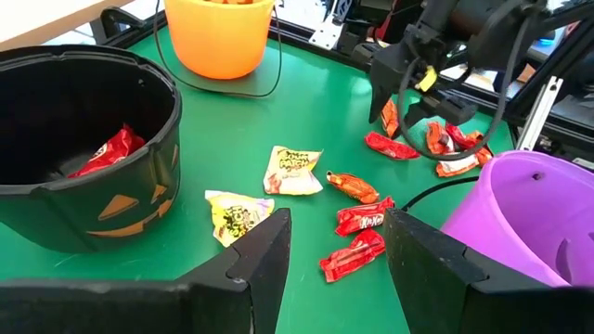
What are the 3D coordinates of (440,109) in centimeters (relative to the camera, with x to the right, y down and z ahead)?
(17.1, -7.4, 36.3)

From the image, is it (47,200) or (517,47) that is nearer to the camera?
(47,200)

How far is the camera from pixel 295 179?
1.244 feet

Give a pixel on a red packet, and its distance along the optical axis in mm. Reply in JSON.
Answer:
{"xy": [110, 151], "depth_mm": 315}

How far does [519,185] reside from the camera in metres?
0.34

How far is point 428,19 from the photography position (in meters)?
0.35

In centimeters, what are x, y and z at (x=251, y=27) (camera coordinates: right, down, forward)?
(-7.0, -21.0, 44.1)

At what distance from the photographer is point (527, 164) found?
1.048 feet

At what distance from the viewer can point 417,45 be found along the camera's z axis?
355mm

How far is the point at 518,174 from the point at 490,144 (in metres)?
0.25

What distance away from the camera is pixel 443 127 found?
51.8cm

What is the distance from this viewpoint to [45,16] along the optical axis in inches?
19.40

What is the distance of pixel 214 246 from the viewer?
0.32 m

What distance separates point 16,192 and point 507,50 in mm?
429

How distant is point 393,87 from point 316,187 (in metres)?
0.15

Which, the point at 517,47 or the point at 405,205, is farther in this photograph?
the point at 405,205

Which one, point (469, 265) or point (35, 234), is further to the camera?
point (35, 234)

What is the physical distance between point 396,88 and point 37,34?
0.55m
